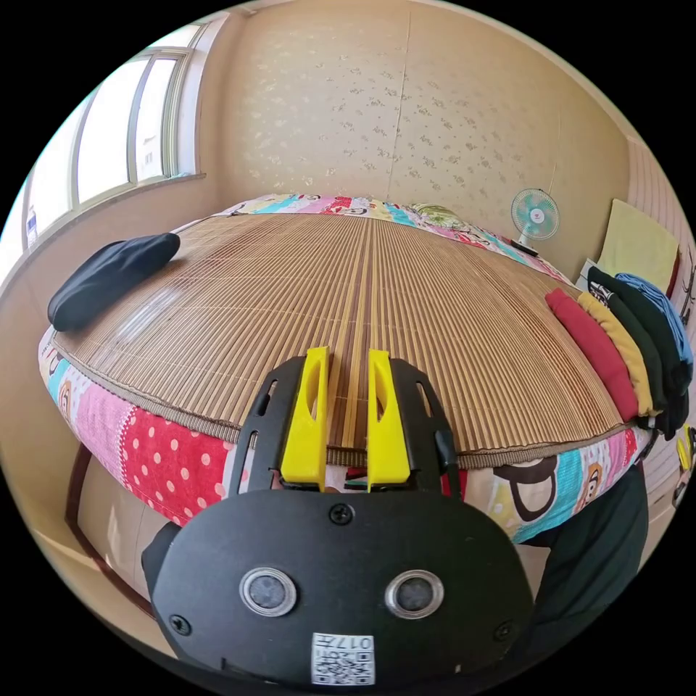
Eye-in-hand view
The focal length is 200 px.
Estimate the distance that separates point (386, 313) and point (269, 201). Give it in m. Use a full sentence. The direct distance between point (386, 313) and point (269, 201) works out to 1.28 meters.
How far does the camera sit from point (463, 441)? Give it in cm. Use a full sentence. Point (463, 441) sits 13 centimeters from the camera.
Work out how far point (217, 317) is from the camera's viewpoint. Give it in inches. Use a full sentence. Point (217, 317) is at a depth of 8 inches.
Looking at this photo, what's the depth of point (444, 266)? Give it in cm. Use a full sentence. Measured from the camera, point (444, 266) is 41 centimeters away.
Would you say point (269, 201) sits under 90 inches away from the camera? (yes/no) yes
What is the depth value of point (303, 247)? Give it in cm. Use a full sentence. Measured from the camera, point (303, 247) is 39 centimeters away.
